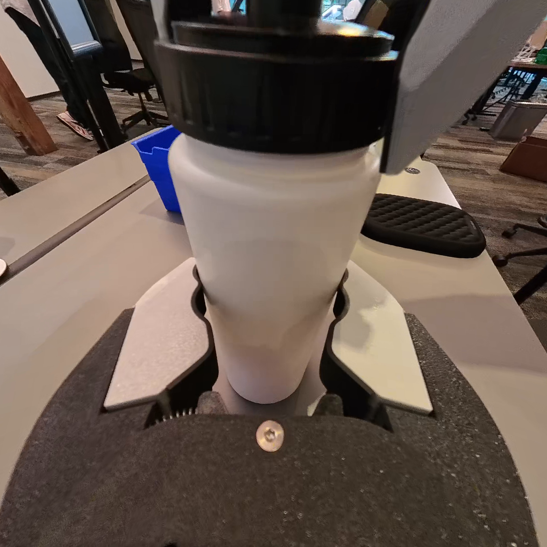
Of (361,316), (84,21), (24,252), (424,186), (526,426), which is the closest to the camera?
(361,316)

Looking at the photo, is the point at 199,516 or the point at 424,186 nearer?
the point at 199,516

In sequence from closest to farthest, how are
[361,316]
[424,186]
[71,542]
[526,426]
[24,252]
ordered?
[71,542]
[361,316]
[526,426]
[24,252]
[424,186]

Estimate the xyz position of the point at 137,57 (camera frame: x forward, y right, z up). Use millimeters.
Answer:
(4716, -2770, 4405)

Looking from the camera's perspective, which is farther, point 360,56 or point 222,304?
point 222,304

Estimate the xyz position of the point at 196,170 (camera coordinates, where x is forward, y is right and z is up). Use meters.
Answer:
(0.061, -0.020, 0.027)

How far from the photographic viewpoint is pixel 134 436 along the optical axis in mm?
51

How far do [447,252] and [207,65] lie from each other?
1.257 feet

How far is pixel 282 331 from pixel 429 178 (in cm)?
58.1

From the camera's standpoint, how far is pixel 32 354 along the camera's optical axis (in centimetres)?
20.9

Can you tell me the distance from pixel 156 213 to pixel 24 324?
21.4 centimetres

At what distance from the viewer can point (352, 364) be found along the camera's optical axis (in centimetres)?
6.9

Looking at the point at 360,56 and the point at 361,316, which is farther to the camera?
the point at 361,316

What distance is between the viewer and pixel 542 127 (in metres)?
3.376

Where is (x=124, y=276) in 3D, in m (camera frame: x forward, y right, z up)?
(0.278, -0.179, -0.004)

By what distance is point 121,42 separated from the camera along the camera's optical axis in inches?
94.40

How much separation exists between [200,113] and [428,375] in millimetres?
90

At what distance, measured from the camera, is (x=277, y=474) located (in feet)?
0.144

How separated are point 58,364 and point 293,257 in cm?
25.1

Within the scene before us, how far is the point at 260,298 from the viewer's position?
0.086 meters

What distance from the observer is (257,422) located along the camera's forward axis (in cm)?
5.1

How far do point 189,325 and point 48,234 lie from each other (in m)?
0.384

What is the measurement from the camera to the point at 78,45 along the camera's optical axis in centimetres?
61.1
